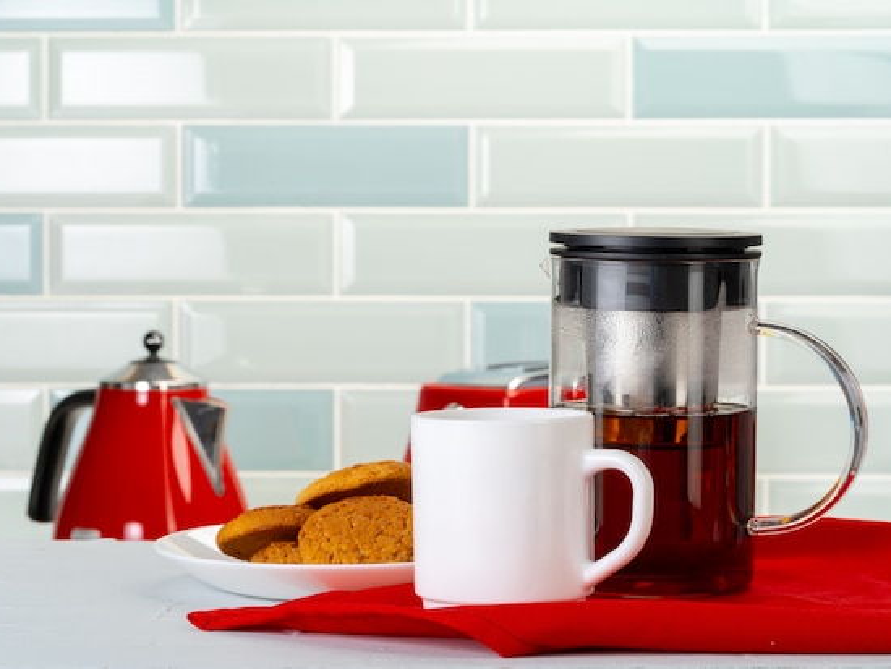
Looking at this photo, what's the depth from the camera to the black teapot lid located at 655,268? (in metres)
around 1.25 m
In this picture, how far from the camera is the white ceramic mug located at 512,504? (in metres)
around 1.19 m
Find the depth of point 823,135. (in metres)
around 2.25 m
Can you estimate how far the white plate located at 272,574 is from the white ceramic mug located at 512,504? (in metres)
around 0.16 m
